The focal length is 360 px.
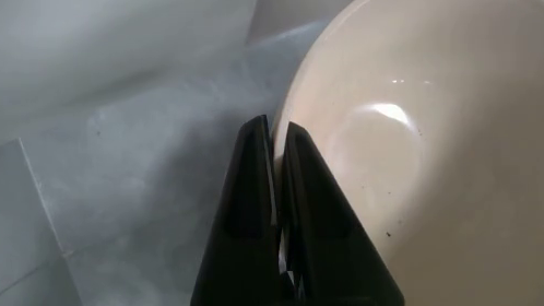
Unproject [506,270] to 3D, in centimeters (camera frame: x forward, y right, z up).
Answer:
(15.3, 9.6, -4.8)

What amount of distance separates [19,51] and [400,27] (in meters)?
0.28

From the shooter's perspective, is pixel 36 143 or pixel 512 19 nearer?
pixel 512 19

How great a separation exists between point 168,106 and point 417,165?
552 mm

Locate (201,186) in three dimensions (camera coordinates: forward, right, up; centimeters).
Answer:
(67.2, -13.5, -6.3)

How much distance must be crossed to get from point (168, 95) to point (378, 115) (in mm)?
546

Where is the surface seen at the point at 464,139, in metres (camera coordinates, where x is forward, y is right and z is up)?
(0.173, 0.090, 0.006)

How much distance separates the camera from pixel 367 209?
0.565 ft

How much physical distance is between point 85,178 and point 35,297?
20.6 centimetres

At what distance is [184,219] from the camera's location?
2.192 feet

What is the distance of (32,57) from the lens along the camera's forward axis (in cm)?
28.0

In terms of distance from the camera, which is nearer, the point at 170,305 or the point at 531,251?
the point at 531,251

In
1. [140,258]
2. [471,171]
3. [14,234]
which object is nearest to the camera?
[471,171]

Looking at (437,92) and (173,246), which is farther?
(173,246)

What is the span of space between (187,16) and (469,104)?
266mm

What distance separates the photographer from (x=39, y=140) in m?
0.61

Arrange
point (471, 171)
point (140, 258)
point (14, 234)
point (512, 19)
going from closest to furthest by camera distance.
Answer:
point (512, 19), point (471, 171), point (14, 234), point (140, 258)

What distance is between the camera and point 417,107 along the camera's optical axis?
172mm

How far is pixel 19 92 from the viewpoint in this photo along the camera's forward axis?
345mm

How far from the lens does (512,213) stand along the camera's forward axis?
0.16 metres

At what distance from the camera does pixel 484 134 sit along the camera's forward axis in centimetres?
17.0

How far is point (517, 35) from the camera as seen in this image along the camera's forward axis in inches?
5.59

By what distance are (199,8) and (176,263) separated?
0.50 meters
